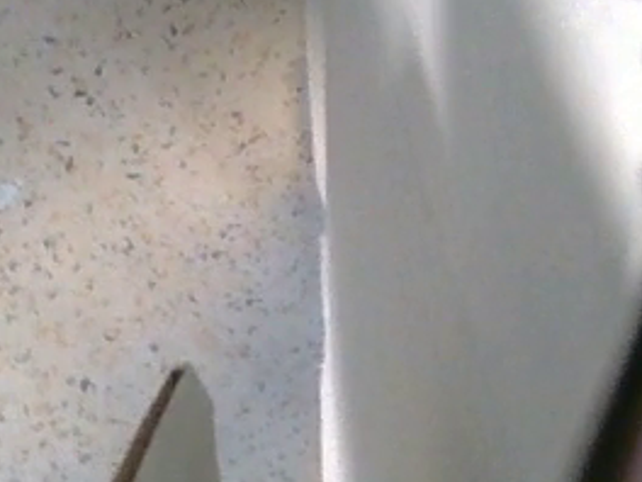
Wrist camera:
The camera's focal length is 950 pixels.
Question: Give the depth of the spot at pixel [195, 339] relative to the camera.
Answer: Its depth is about 12.4 in.

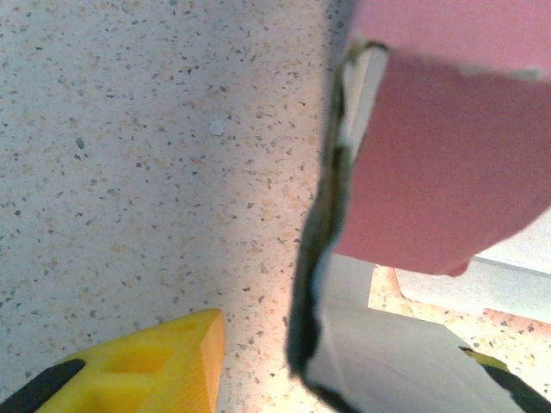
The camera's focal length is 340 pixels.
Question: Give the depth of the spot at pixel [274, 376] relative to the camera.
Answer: Its depth is about 5.7 in.

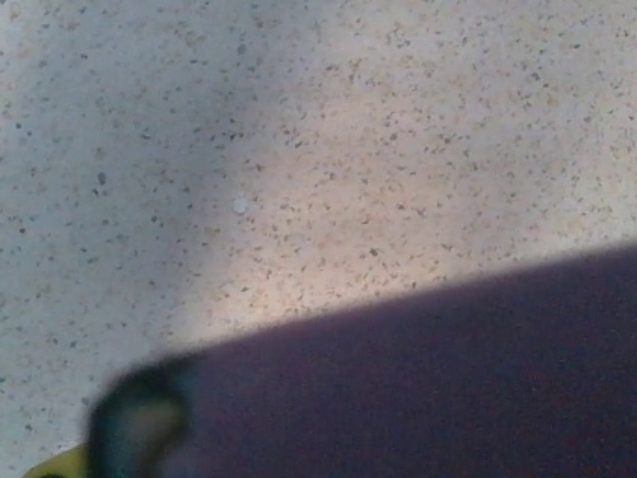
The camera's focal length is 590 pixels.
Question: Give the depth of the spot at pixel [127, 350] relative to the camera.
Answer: Its depth is about 10.7 in.

